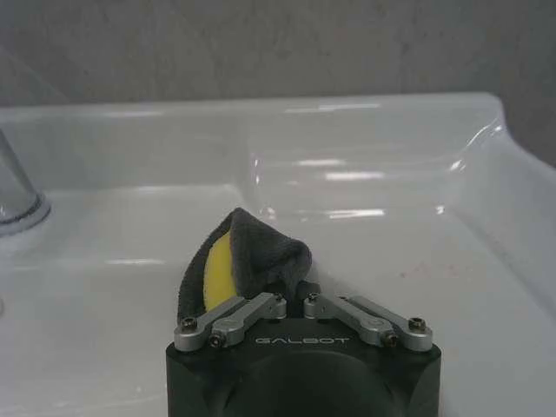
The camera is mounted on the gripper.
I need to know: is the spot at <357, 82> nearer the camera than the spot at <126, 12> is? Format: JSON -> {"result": false}
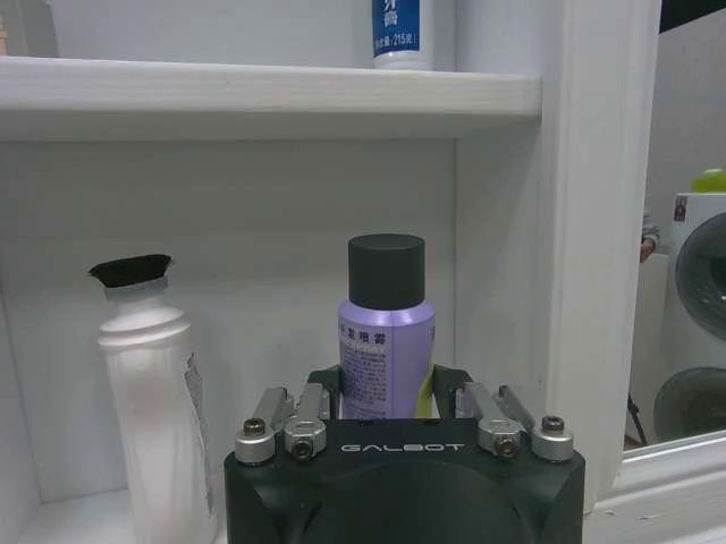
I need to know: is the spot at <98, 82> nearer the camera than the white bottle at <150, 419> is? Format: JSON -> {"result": true}
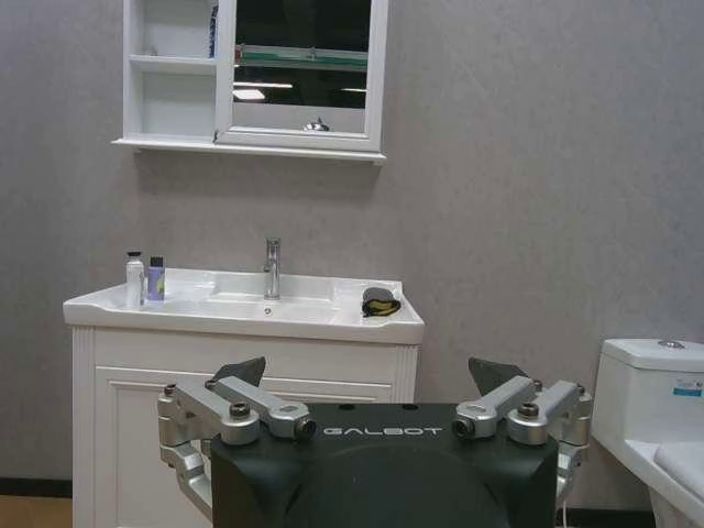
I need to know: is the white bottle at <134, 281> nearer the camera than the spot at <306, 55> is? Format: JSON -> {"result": true}
